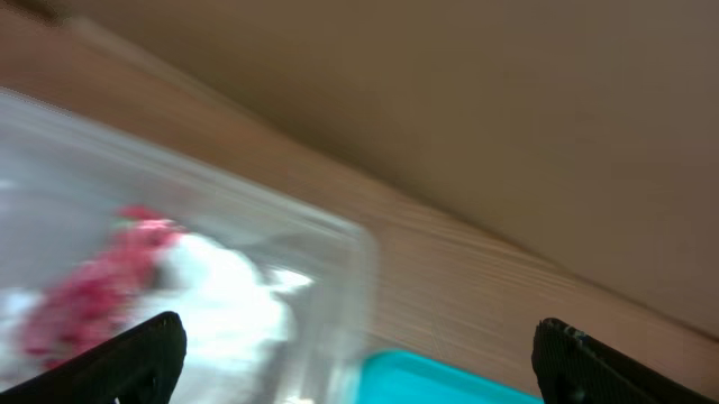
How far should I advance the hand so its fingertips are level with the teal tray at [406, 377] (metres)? Around 0.158 m
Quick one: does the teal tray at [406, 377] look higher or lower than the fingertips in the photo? Lower
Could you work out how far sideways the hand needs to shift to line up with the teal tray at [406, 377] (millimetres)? 42 mm to the right
